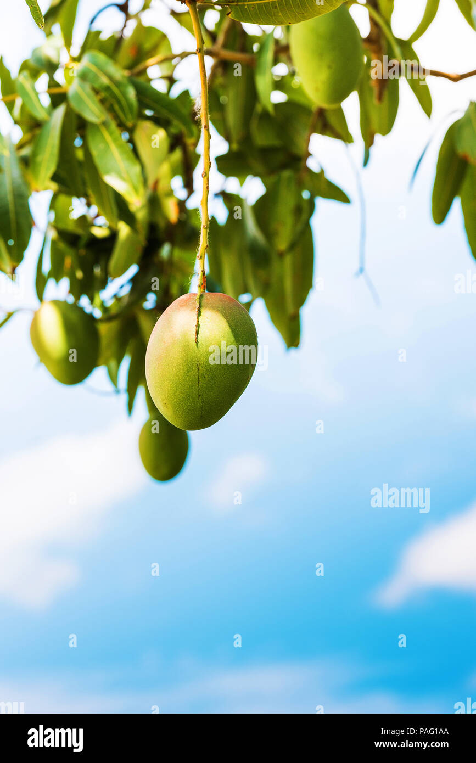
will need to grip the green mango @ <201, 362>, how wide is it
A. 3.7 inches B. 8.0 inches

A.

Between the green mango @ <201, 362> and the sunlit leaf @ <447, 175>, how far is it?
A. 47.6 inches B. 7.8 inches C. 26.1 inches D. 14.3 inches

C.

